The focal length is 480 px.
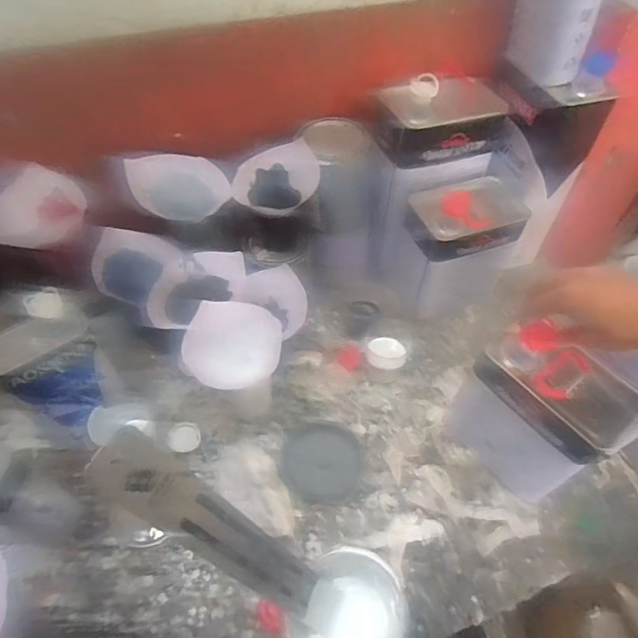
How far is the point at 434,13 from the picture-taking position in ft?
2.159

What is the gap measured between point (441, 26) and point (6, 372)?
0.707 m

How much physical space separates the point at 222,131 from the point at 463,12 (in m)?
0.373

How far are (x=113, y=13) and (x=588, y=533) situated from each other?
2.778 ft

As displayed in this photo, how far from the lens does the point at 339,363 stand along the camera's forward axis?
2.462ft

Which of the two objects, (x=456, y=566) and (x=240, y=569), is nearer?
(x=240, y=569)

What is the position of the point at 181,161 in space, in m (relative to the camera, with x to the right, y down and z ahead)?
(-0.184, -0.211, 0.654)

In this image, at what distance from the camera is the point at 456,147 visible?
70.9 cm

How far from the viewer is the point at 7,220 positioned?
1.936 feet

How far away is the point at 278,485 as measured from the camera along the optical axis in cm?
60.2

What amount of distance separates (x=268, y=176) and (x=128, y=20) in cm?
23.9

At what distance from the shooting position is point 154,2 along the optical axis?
53.8 centimetres

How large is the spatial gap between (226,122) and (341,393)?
41.6 cm

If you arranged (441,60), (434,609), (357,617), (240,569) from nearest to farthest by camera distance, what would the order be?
(240,569) → (357,617) → (434,609) → (441,60)

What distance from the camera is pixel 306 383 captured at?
728 mm

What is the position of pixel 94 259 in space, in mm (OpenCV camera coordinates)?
(-293, -77, 642)

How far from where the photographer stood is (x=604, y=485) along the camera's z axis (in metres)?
0.651

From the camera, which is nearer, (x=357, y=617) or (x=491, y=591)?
(x=357, y=617)

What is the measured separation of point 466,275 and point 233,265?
39.0 centimetres

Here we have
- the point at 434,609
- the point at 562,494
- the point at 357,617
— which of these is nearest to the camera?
the point at 357,617

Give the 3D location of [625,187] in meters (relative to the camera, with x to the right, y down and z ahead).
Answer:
(0.611, -0.262, 0.938)

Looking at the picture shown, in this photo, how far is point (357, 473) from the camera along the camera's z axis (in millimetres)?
633

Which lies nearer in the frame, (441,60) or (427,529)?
(427,529)
